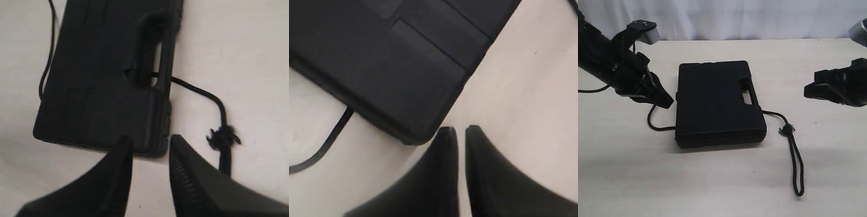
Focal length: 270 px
finger alignment to the case @ (394, 36) ... left: 2.0 inches / up: 1.3 inches
fingertips to the case @ (394, 36) along approach axis ... 4.3 inches
